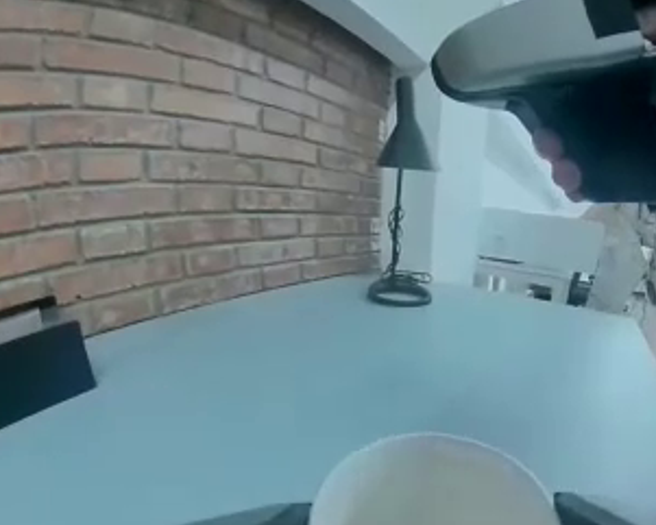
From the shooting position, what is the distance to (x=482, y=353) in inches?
16.41

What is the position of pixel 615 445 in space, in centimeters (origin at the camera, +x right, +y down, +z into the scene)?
(25.8, 16.2, 19.3)

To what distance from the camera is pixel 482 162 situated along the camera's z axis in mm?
1211

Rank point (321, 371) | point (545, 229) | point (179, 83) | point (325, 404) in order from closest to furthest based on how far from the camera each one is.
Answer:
point (325, 404) → point (321, 371) → point (179, 83) → point (545, 229)

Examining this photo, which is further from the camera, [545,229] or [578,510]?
[545,229]

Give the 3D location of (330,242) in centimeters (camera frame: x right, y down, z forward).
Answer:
(0.5, -5.5, 95.5)

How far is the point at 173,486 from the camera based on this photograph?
21.2cm

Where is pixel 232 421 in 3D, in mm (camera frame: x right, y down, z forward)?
(-96, 143, 293)

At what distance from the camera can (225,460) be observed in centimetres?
24.1

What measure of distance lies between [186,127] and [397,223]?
496 millimetres

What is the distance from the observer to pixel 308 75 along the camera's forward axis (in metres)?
0.827

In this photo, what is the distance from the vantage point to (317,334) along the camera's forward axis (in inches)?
20.36

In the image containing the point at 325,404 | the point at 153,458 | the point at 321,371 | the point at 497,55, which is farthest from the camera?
the point at 321,371

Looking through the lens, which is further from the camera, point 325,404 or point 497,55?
point 325,404

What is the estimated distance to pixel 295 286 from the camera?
0.851m

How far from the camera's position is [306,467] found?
0.227 metres

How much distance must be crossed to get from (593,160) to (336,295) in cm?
65.2

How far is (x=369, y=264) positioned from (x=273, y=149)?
19.11 inches

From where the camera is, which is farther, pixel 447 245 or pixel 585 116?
pixel 447 245

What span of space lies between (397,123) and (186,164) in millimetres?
430

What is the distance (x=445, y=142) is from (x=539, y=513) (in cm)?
107.0

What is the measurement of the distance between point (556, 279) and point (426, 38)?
1.167 m

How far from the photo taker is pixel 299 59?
79.8 cm
